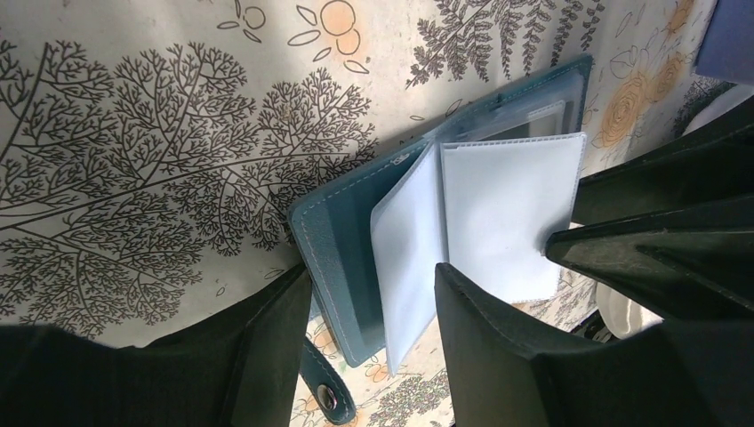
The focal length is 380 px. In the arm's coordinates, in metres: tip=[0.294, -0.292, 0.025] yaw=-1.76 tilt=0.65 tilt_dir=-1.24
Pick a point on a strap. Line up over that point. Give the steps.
Strap: pixel (328, 389)
Where the gripper would land: (373, 265)
Error right in the picture: about -0.028 m
Error up in the picture: about -0.046 m
Picture right, in the arm's axes = (cos(yaw), sin(yaw)) = (cos(-1.76), sin(-1.76)) = (-0.188, -0.982)
Picture up, in the arm's axes = (-sin(yaw), cos(yaw)) = (0.982, -0.188)
Move = error right * picture right + error up * picture up = -0.028 * (-0.188, -0.982) + (-0.046) * (0.982, -0.188) = (-0.040, 0.036) m
Target = tip + move = (0.294, -0.292) + (-0.040, 0.036) = (0.254, -0.256) m
Length of the move = sqrt((-0.040)^2 + 0.036^2) = 0.054 m
Lined up to begin with (within 0.02 m)? 0.054 >= 0.02, so no
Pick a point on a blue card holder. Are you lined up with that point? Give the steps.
Blue card holder: pixel (535, 108)
Where the gripper would land: (373, 265)
Error right in the picture: about 0.088 m
Error up in the picture: about 0.046 m
Picture right, in the arm's axes = (cos(yaw), sin(yaw)) = (cos(-1.76), sin(-1.76)) = (-0.188, -0.982)
Picture up, in the arm's axes = (-sin(yaw), cos(yaw)) = (0.982, -0.188)
Move = error right * picture right + error up * picture up = 0.088 * (-0.188, -0.982) + 0.046 * (0.982, -0.188) = (0.029, -0.095) m
Target = tip + move = (0.294, -0.292) + (0.029, -0.095) = (0.323, -0.387) m
Length of the move = sqrt(0.029^2 + (-0.095)^2) = 0.099 m
Lined up (within 0.02 m)? 0.099 >= 0.02, so no
